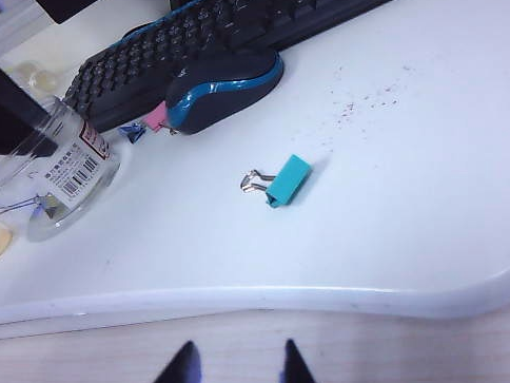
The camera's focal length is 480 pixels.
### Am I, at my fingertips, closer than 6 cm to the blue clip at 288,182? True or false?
false

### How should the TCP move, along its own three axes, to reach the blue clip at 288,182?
right: 0.6 cm, down: 5.4 cm, forward: 13.8 cm

